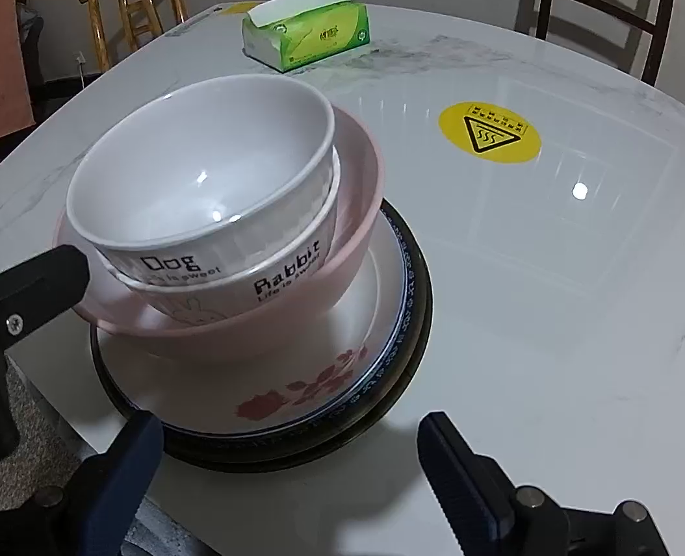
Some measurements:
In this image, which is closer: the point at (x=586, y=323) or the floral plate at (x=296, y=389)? The floral plate at (x=296, y=389)
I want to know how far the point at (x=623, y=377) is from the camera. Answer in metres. About 0.198 m
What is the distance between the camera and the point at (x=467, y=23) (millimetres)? About 509 mm
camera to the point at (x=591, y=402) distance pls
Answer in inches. About 7.6 in
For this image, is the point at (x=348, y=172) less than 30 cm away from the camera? Yep
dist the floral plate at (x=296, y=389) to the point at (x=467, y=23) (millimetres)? About 599 mm
